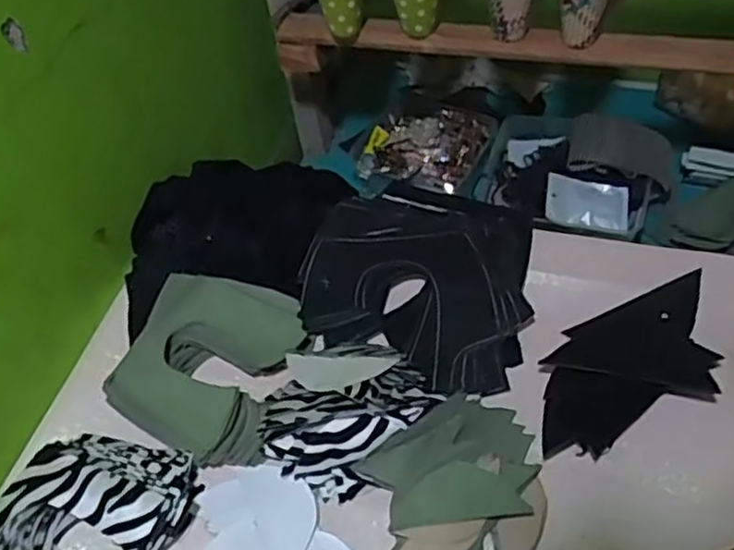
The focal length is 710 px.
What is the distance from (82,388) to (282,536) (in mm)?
261

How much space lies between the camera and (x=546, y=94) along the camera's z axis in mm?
1114

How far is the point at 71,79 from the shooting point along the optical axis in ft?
2.119

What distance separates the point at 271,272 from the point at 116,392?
0.185 metres

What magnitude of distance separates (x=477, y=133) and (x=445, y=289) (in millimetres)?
328

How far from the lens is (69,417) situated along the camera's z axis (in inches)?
26.74

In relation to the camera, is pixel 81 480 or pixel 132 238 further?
pixel 132 238

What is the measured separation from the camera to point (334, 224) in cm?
72.6

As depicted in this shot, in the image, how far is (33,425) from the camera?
0.654 metres

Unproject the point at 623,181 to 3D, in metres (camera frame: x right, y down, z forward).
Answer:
(0.309, -0.112, 0.860)

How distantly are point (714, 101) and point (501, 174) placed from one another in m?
0.339

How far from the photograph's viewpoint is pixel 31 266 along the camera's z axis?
61.3cm

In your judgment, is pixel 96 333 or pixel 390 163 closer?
pixel 96 333

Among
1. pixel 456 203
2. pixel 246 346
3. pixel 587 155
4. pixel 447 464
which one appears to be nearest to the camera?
pixel 447 464

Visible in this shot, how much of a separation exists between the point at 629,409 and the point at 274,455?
302 millimetres

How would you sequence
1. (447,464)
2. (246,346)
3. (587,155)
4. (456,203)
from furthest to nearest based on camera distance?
(587,155)
(456,203)
(246,346)
(447,464)

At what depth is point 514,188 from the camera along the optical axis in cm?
91.9

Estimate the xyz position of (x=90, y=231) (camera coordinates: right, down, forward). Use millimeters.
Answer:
(-264, -41, 689)

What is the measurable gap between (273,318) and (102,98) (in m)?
0.265

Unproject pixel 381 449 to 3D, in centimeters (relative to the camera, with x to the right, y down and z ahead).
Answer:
(1.2, 14.4, 58.4)

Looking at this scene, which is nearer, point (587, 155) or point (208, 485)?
point (208, 485)

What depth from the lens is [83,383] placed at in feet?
2.263

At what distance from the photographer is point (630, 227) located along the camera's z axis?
0.828 meters
